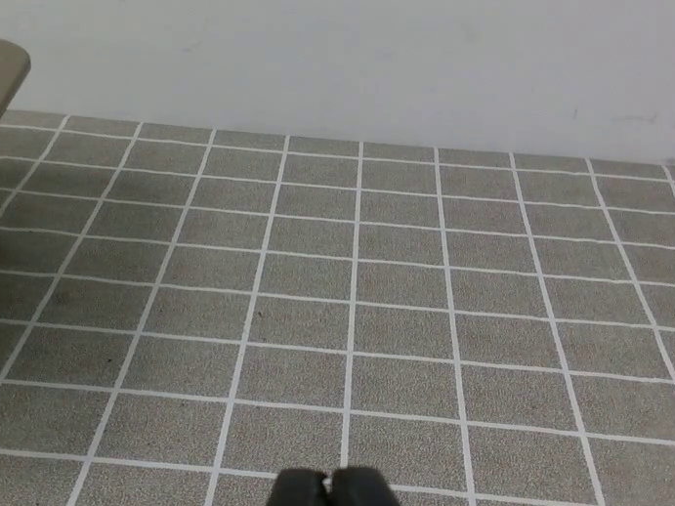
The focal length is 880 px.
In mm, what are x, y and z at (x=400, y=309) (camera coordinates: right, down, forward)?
(31, 27, 432)

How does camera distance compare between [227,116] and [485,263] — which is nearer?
[485,263]

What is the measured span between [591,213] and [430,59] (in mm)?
137

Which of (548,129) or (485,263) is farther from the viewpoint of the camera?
(548,129)

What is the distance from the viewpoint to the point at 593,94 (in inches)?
22.39

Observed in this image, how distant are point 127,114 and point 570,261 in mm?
302

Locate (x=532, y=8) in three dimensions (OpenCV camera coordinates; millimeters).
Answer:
(115, -144, 540)

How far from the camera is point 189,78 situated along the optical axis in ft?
1.886

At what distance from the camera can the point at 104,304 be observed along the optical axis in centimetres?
41.6

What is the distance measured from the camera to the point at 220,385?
1.224 ft

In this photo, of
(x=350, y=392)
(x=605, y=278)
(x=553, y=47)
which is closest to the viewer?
(x=350, y=392)

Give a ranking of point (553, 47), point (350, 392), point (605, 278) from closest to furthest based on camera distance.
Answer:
1. point (350, 392)
2. point (605, 278)
3. point (553, 47)

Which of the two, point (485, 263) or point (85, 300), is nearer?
point (85, 300)

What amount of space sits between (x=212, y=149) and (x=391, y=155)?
4.51 inches

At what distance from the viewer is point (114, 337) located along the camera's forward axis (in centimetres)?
39.5

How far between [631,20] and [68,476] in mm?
414

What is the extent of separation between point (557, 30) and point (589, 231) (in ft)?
0.414

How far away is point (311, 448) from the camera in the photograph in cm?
34.6

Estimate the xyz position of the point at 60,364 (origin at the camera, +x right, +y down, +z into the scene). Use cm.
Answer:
(-12.0, 4.8, 37.7)

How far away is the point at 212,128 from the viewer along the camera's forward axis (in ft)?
1.944

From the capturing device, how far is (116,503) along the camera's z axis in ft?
1.032

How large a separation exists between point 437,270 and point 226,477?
18.1 centimetres

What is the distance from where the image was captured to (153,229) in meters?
0.478
